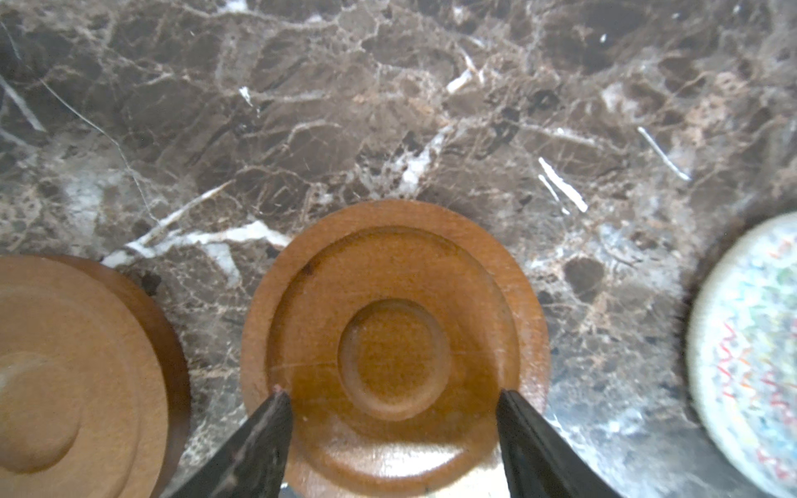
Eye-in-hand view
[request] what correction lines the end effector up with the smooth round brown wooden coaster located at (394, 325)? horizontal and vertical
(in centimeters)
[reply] right: 0.1, then up: 1.8
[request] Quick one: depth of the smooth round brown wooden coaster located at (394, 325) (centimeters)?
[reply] 10.2
